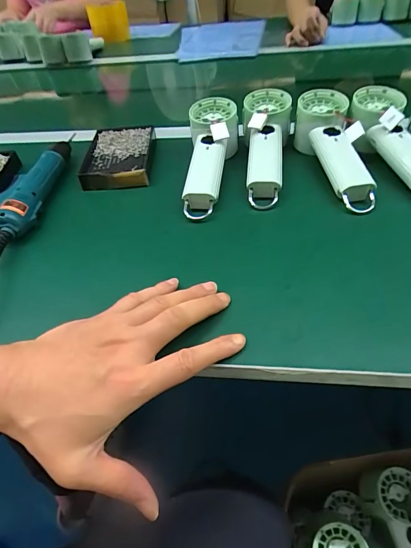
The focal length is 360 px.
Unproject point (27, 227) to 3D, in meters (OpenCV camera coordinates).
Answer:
(-0.209, -0.055, 0.418)

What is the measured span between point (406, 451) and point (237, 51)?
92.0 cm

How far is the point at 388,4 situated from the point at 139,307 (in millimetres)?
1111

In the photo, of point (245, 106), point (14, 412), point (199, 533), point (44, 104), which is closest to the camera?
point (14, 412)

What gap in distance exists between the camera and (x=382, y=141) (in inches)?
17.35

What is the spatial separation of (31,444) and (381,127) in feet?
1.581

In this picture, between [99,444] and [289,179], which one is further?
[289,179]

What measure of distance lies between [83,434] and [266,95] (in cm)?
47.9

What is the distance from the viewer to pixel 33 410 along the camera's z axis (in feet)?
0.765

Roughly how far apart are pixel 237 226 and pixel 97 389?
247 millimetres

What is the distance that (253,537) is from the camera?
345mm

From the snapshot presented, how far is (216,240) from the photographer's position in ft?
1.382

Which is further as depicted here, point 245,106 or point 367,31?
point 367,31

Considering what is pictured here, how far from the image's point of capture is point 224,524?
1.150 ft

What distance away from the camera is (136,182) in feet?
1.538

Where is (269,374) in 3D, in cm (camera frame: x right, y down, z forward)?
(5.0, 7.7, 27.5)

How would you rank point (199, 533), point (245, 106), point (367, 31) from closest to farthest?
point (199, 533), point (245, 106), point (367, 31)

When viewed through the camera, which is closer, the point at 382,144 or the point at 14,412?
the point at 14,412

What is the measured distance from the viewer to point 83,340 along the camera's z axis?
0.870 ft

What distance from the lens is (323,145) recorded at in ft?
1.467

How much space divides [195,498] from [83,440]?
0.209 metres

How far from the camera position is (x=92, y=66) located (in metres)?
0.940

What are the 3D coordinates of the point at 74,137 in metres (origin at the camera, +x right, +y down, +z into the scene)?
(-0.221, -0.230, 0.600)
